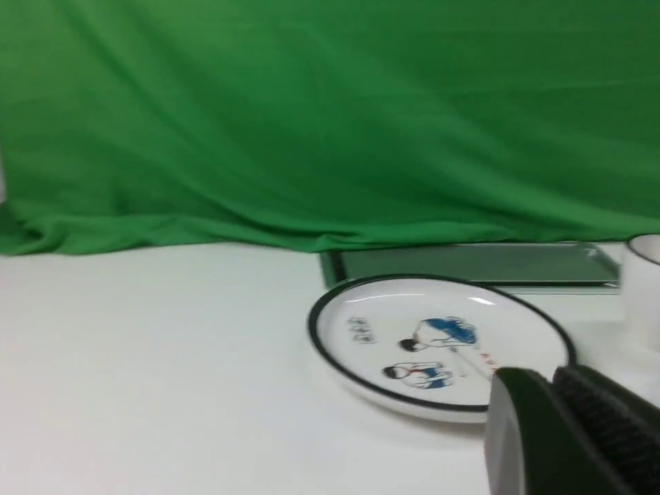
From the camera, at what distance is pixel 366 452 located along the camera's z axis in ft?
1.210

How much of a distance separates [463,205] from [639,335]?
0.228 meters

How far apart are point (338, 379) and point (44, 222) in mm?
362

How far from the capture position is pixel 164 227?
24.77 inches

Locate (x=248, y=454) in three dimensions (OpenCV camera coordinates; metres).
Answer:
(-0.048, 0.121, 0.361)

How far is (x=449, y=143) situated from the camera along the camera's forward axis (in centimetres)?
64.5

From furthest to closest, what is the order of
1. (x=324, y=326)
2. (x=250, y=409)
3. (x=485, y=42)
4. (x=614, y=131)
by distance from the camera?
(x=614, y=131) > (x=485, y=42) > (x=324, y=326) > (x=250, y=409)

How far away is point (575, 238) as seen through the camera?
0.691 metres

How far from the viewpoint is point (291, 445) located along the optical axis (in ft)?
1.215

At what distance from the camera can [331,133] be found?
24.68 inches

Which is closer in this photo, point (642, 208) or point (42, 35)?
point (42, 35)

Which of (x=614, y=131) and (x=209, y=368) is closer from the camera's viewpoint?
(x=209, y=368)

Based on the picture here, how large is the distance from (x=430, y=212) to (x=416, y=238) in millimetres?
38

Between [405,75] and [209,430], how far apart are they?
1.303ft

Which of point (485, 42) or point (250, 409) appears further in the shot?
point (485, 42)

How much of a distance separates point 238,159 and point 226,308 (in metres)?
0.177

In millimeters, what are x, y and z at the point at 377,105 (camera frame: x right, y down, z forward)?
(47, -141, 622)

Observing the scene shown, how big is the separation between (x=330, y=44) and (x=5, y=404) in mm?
417

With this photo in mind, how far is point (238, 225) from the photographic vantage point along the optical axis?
648 mm

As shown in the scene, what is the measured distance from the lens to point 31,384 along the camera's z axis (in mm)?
413

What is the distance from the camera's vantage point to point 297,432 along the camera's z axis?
0.381m

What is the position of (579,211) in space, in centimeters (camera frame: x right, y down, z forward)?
(26.8, -3.9, 68.3)

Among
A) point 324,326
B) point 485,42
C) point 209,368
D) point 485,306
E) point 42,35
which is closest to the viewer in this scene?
point 209,368
